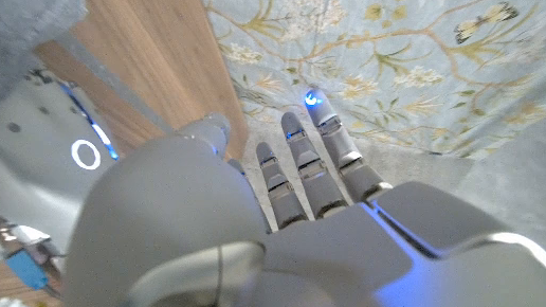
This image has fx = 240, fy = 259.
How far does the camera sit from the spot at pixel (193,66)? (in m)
I'd say 0.503 m.
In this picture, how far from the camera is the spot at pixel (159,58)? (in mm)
About 399 mm from the camera.
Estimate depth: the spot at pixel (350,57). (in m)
I'd say 0.561 m.
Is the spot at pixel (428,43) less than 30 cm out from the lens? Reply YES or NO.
NO.
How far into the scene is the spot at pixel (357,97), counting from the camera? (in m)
Maybe 0.688 m.
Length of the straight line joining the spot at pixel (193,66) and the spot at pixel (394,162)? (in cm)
My estimate is 79.3 cm.
